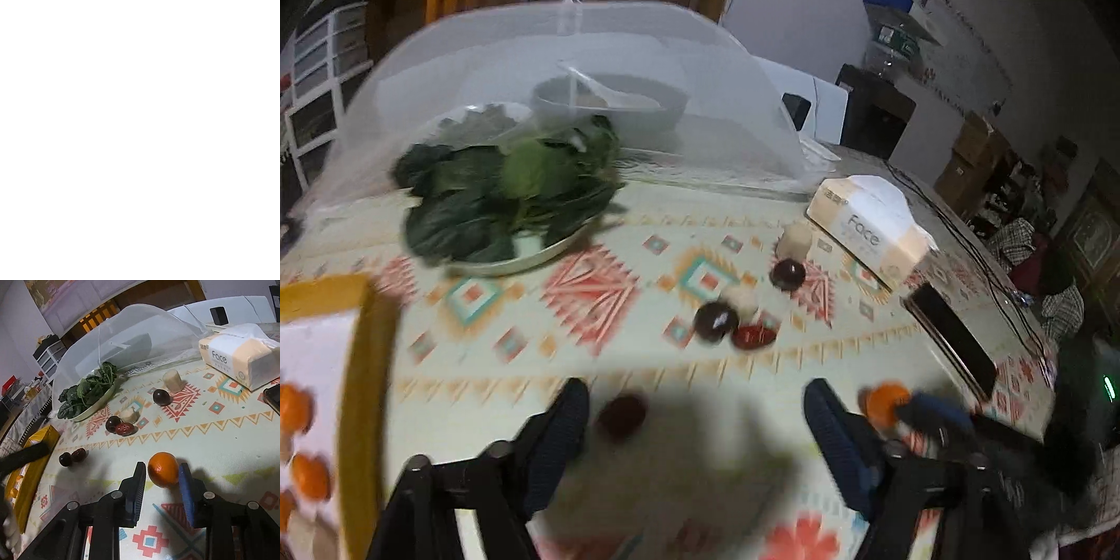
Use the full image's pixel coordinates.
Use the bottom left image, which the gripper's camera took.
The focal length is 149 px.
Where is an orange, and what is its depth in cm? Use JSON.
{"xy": [164, 472], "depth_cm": 11.8}
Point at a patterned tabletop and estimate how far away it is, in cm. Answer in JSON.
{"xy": [236, 445], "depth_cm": 14.2}
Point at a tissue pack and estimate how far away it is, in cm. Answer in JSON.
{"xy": [240, 357], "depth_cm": 15.5}
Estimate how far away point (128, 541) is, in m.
0.115
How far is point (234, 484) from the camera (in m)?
0.117
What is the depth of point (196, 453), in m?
0.157
